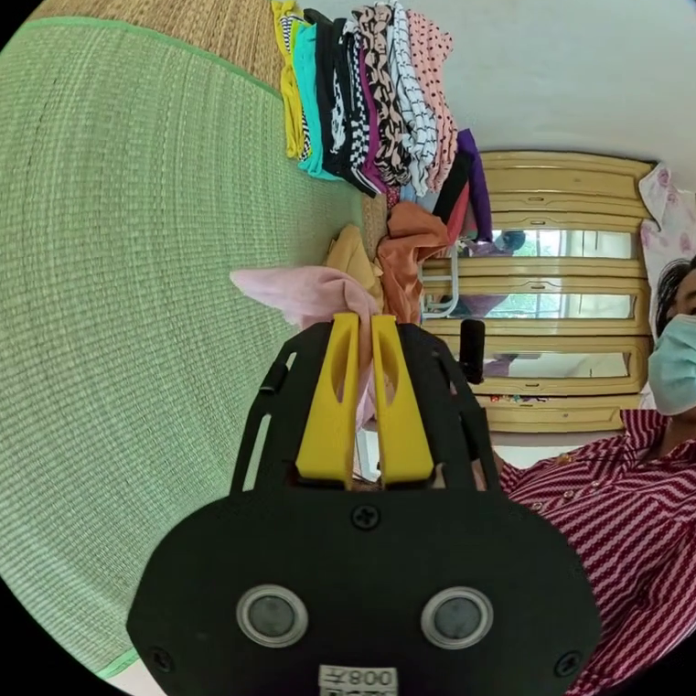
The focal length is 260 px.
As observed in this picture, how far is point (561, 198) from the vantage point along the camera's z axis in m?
0.902

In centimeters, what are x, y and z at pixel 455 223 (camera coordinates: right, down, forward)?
(42.9, -49.8, 90.1)

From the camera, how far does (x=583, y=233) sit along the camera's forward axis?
93.0 centimetres

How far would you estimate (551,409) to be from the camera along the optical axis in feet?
4.175

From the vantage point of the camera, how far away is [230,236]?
11.67 inches

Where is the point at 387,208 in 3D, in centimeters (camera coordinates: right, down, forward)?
(13.2, -47.9, 80.1)

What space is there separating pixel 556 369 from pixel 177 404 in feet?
5.633

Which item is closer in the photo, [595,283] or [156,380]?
[156,380]

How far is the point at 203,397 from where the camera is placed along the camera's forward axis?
0.284 meters

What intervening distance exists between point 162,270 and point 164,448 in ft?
0.618

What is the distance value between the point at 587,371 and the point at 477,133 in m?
1.466

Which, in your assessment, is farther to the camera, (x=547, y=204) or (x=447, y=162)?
(x=547, y=204)

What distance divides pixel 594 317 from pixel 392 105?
1.577 m

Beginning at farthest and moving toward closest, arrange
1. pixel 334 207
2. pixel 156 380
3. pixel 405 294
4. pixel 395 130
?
pixel 405 294 > pixel 334 207 > pixel 395 130 > pixel 156 380

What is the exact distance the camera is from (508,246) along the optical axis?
115.8 centimetres

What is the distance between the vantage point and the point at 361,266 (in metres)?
0.581

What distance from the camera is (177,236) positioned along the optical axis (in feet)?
0.761

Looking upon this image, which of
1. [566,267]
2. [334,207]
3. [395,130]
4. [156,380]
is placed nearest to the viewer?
[156,380]

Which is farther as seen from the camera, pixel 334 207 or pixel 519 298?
pixel 519 298

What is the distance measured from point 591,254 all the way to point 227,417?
1.724 meters

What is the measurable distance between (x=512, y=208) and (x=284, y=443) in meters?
1.502

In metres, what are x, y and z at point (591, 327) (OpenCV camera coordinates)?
(1.402, -0.081, 1.068)

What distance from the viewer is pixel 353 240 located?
540 millimetres
